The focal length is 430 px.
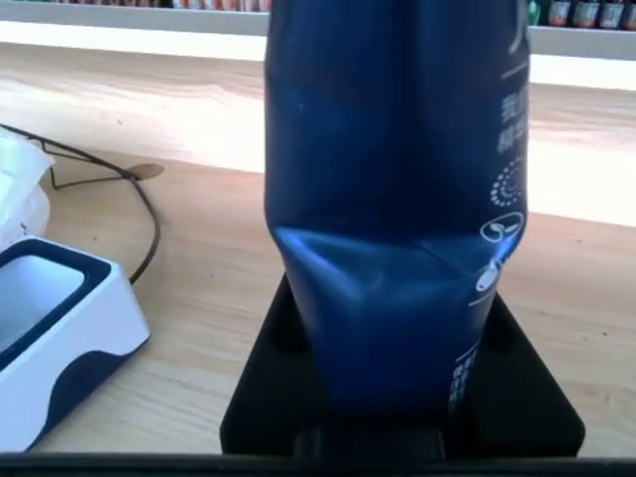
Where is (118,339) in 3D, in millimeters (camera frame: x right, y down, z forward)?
(-128, 65, 290)

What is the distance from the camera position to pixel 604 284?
1.150 feet

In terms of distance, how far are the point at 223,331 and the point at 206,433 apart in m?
0.081

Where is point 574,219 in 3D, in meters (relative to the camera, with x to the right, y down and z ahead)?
(0.258, -0.019, 0.427)

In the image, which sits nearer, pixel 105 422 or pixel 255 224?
pixel 105 422

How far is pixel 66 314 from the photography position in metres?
0.256

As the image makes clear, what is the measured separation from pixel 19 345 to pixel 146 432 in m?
0.084

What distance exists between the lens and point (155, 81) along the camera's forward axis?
52.0 cm

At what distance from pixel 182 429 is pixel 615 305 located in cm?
32.5

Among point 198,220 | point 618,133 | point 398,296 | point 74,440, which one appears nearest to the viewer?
point 398,296

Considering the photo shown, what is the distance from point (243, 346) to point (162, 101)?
34.9 centimetres

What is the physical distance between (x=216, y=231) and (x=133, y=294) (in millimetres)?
151

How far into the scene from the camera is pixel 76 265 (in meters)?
0.286

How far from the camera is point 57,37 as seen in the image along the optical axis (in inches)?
15.67

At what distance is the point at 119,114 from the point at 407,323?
594 mm

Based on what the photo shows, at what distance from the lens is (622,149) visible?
14.81 inches

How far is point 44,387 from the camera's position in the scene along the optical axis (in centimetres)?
24.9

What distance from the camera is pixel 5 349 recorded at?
241 mm

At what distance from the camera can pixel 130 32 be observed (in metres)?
0.363

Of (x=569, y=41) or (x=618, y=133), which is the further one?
(x=618, y=133)

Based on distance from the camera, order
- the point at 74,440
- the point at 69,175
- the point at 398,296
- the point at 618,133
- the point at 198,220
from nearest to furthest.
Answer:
1. the point at 398,296
2. the point at 74,440
3. the point at 618,133
4. the point at 198,220
5. the point at 69,175

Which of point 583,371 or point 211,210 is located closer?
point 583,371

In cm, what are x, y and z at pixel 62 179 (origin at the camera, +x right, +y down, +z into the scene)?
(-30.5, -7.0, 54.6)
